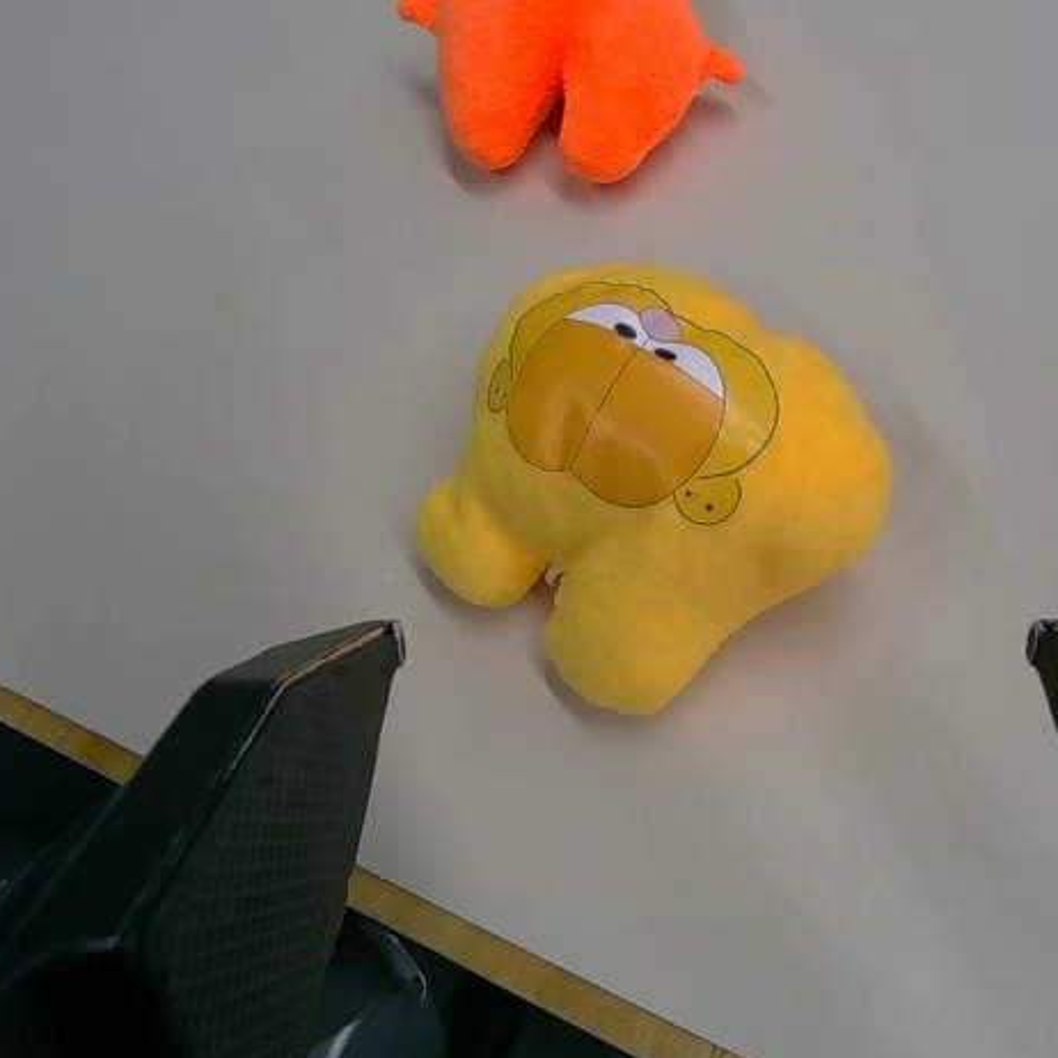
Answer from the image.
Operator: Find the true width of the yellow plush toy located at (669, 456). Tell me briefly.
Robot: Something like 0.092m.
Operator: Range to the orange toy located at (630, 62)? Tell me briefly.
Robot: 0.272m from the camera.
